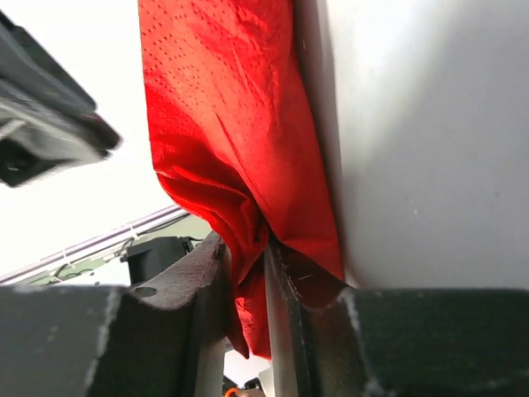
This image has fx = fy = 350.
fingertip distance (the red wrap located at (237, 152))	6cm
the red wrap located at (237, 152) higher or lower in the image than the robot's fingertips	higher
